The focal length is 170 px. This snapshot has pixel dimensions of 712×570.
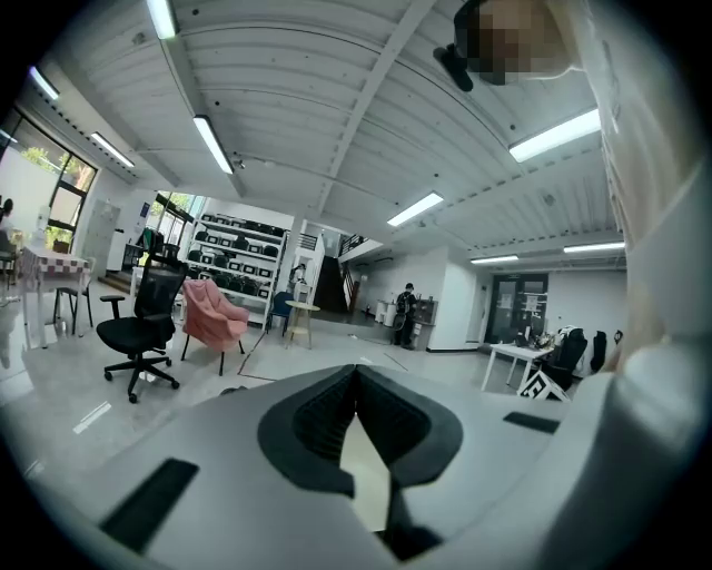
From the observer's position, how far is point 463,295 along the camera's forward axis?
166.28 inches

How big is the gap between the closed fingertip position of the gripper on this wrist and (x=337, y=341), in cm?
365.4

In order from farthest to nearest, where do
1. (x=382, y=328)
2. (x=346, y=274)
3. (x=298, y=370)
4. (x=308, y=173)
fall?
(x=346, y=274) → (x=382, y=328) → (x=308, y=173) → (x=298, y=370)

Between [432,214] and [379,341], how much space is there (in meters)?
3.27

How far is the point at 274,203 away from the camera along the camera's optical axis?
3468mm

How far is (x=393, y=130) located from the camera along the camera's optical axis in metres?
1.45

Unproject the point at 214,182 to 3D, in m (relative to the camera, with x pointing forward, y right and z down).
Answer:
(2.713, -3.094, -2.251)

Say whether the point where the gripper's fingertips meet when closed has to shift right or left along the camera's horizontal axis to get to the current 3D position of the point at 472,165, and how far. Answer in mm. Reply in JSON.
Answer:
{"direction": "right", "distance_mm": 1448}

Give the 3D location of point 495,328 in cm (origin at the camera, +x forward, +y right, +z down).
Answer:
(446.6, 460.5, 147.2)

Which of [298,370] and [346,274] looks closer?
[298,370]

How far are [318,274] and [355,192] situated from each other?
11.435 ft

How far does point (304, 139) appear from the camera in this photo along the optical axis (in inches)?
69.08

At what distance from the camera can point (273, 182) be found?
9.144ft

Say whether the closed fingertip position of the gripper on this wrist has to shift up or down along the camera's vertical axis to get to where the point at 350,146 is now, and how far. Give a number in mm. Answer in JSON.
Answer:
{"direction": "up", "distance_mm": 1818}

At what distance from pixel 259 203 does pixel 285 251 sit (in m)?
1.31

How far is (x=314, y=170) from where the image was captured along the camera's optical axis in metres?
2.40

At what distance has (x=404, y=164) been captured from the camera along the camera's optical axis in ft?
6.32

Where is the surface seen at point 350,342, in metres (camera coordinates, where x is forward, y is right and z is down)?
(3.637, -0.085, 1.304)

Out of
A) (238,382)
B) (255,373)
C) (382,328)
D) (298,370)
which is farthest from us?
(382,328)

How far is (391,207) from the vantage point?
10.129 feet

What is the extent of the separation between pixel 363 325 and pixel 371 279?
2.63 m

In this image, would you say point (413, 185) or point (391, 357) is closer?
point (413, 185)

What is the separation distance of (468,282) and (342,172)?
4.34 metres

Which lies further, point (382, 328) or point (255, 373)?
point (382, 328)

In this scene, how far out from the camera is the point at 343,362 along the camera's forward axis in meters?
2.48

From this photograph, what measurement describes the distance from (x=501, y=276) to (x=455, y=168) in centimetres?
475.6

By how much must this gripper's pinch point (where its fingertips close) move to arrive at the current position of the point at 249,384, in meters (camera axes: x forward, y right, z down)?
(1.222, -1.025, 0.923)
